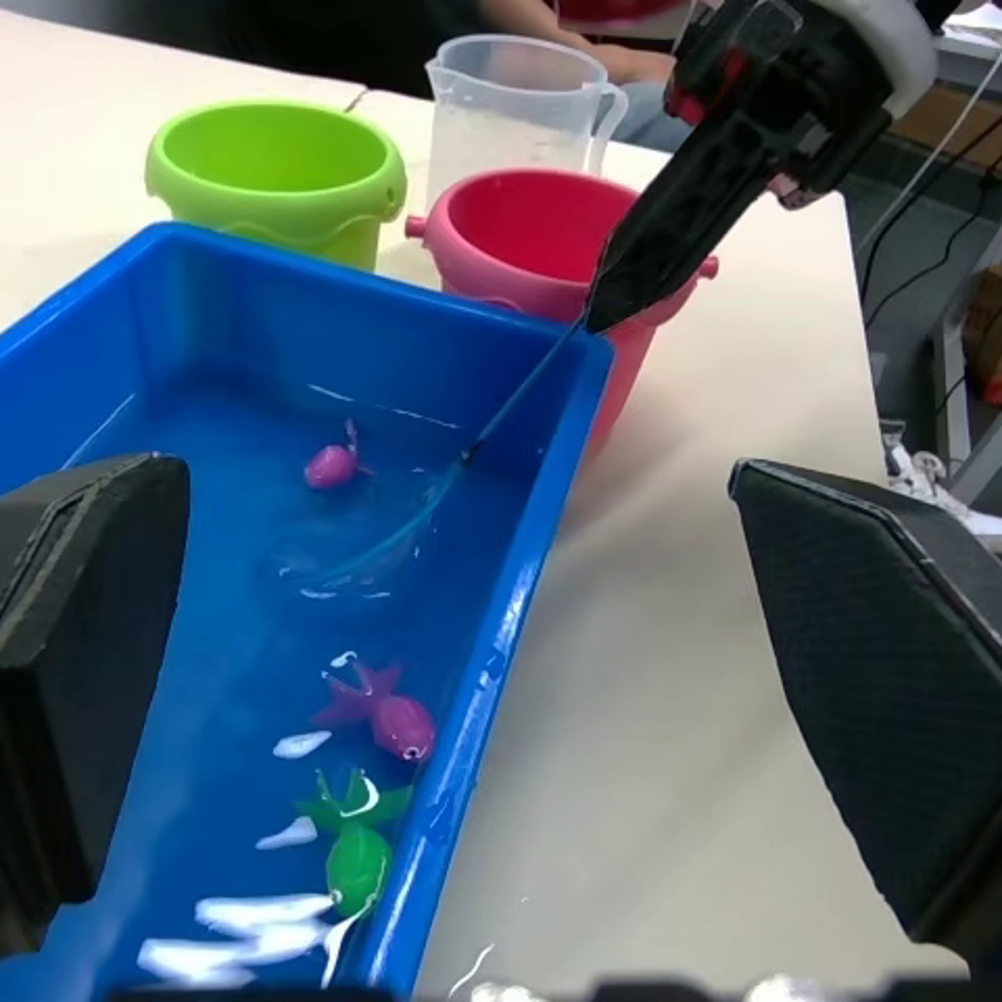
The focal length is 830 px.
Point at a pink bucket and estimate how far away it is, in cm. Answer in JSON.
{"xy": [514, 239], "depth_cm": 40.6}
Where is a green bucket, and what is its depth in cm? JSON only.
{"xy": [328, 168], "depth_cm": 43.7}
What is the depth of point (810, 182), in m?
0.255
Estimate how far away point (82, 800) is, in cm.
6.7
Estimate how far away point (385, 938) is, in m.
0.160
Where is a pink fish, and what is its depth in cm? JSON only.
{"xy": [403, 725], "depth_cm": 25.9}
